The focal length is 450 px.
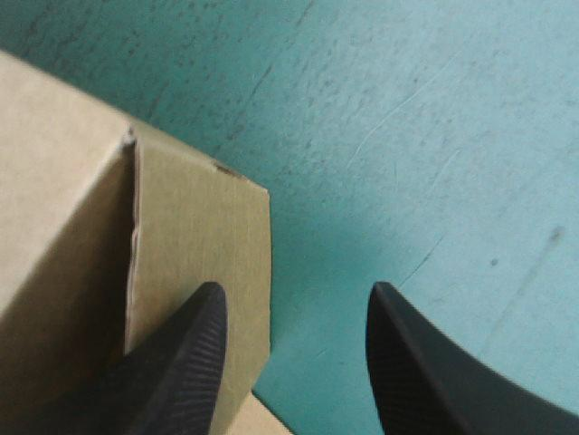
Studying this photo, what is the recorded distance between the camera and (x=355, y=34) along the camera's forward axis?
26.6 centimetres

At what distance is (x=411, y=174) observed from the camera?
0.26 metres

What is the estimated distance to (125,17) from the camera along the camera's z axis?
281 mm

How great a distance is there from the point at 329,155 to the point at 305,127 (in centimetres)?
2.2

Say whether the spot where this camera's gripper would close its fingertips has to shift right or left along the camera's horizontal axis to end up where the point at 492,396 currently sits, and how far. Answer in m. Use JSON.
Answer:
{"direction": "right", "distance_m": 0.030}

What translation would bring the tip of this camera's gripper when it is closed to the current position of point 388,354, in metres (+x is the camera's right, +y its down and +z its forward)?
(0.021, 0.003, -0.024)

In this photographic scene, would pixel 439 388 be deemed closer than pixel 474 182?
Yes

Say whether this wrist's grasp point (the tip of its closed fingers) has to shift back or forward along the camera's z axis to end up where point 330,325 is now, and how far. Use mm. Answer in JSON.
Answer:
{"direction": "forward", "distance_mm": 142}

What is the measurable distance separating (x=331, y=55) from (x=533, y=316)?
0.19 meters

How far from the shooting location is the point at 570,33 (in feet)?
0.83

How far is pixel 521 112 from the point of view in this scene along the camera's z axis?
254 mm

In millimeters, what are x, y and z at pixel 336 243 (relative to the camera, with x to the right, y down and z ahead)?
(28, 28, 265)

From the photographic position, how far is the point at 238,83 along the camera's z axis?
0.896ft

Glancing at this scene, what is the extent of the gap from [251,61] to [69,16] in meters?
0.12

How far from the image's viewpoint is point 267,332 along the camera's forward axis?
262 millimetres

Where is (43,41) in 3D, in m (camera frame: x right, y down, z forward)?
(-0.156, -0.099, 0.286)

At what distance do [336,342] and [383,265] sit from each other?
0.05m

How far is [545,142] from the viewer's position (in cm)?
25.2

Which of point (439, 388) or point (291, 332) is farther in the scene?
point (291, 332)

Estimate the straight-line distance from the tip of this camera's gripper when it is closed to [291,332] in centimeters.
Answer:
15.3

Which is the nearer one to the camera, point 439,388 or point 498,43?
point 439,388

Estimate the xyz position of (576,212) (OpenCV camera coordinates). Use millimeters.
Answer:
(159, 9, 250)

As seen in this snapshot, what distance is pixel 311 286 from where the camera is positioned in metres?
0.27

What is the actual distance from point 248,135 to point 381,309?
18.6 centimetres

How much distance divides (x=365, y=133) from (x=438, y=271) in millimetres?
90
